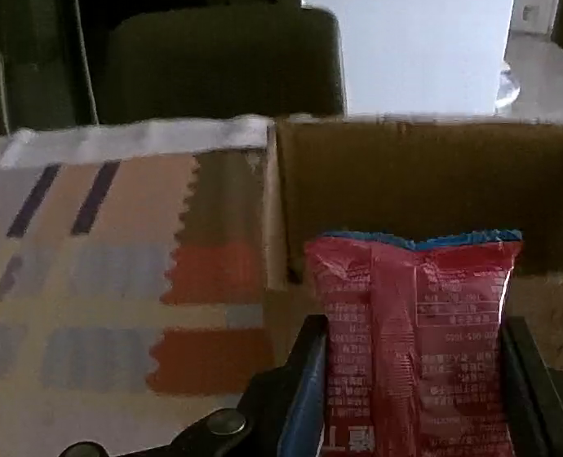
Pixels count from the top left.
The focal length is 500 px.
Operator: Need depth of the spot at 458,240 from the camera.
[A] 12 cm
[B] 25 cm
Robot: A
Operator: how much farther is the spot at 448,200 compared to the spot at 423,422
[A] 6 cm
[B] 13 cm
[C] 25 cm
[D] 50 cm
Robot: C
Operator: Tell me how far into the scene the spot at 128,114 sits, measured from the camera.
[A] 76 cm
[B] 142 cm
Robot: A
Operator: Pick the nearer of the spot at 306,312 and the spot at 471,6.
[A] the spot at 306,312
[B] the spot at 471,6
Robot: A
